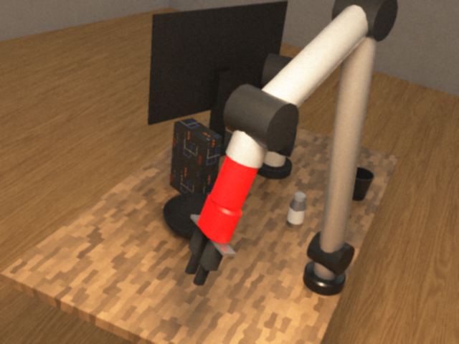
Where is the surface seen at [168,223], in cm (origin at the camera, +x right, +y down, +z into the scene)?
(-15.4, 13.2, 143.1)

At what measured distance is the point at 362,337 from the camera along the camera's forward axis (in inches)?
86.17

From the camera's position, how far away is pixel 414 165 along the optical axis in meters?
3.53

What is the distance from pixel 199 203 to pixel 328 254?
0.43 m

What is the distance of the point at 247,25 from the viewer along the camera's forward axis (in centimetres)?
180.7

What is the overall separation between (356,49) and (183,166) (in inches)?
29.19

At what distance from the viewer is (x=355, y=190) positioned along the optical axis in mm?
1717

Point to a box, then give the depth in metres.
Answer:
(194, 157), 1.556 metres

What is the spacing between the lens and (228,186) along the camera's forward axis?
854mm

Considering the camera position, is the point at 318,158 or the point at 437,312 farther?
the point at 437,312

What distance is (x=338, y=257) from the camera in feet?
4.21

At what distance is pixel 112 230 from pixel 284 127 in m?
0.78

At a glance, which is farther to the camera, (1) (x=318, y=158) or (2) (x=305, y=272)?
(1) (x=318, y=158)

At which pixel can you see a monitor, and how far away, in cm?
(210, 59), 176.5 cm

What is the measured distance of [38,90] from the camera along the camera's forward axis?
3859 millimetres

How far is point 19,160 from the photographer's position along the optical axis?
9.972 ft

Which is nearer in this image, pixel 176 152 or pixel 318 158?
pixel 176 152

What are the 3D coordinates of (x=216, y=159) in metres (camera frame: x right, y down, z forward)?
(-0.037, -0.035, 1.567)

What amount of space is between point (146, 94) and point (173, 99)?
2.33 m
